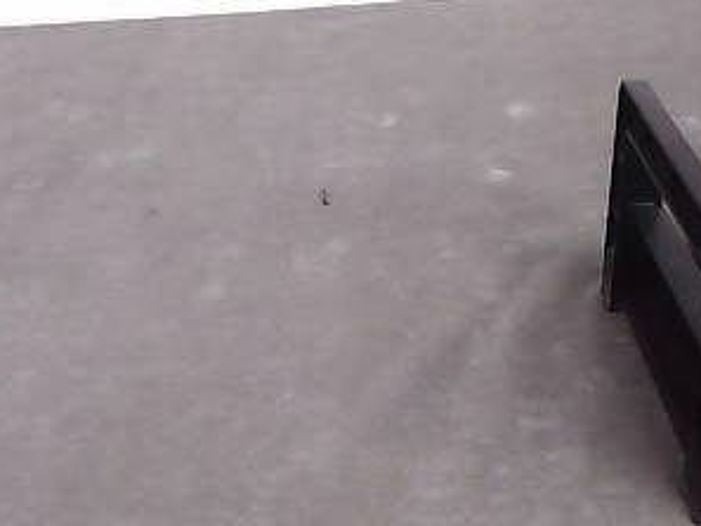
<question>In terms of distance from the camera, by what margin does pixel 374,246 exceed pixel 572,369 in cm?</question>
<answer>~8.1 centimeters</answer>
<question>In terms of distance from the camera, by what margin does pixel 449,166 exceed pixel 544,475 in cm?</question>
<answer>~18.5 centimeters</answer>
<question>In terms of distance from the camera, by what margin does pixel 41,41 exceed pixel 130,461 in cm?</question>
<answer>~37.7 centimeters</answer>
<question>What is the true 3D distance from pixel 449,166 to pixel 130,461 in cm?</question>
<answer>~22.5 centimeters</answer>
<question>Compute the depth of pixel 411,468 in camera coordinates. Measure in cm.</question>
<answer>~31.0 centimeters</answer>
